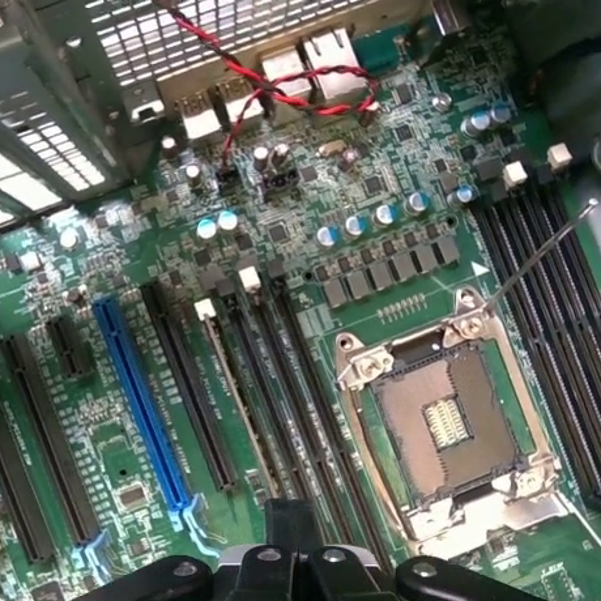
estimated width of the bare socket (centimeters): 7.8
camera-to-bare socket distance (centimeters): 22.0
